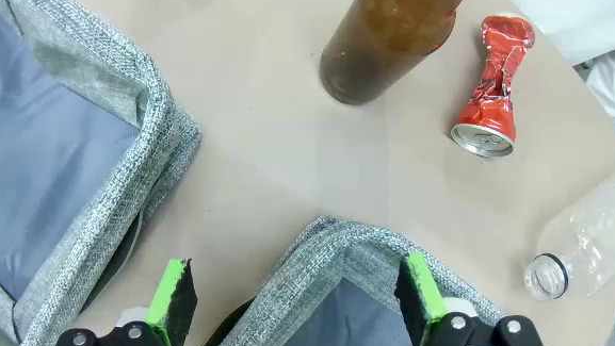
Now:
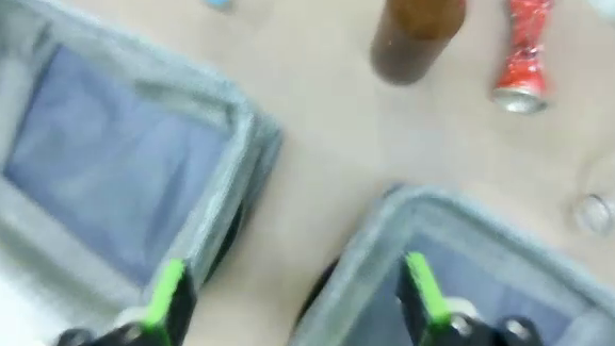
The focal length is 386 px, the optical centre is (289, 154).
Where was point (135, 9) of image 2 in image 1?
out of view
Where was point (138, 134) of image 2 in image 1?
[33, 111]
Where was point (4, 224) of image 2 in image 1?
out of view
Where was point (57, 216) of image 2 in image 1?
out of view
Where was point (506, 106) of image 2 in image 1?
[465, 146]
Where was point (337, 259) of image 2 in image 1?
[247, 297]
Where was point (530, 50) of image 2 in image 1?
[505, 87]
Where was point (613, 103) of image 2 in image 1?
[573, 159]
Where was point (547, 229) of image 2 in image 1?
[490, 286]
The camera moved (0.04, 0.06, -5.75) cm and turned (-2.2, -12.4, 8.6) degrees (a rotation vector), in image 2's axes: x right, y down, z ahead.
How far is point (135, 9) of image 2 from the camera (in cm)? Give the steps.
Match in image 1: out of view, so can't triangulate
Depth by eye ≈ 36.0 cm
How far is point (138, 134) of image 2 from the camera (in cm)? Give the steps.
Match in image 1: (33, 111)
Lens distortion: too large to triangulate
Depth by eye ≈ 33.8 cm
